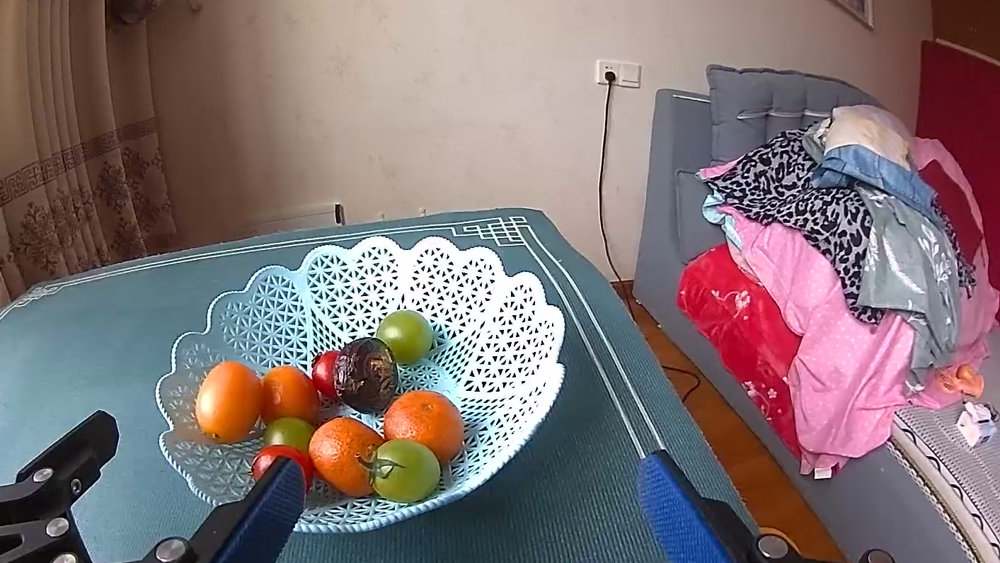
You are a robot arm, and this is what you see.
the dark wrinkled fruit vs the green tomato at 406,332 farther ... green tomato
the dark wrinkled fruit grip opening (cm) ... 3.4
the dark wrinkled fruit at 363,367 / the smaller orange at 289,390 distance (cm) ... 4.2
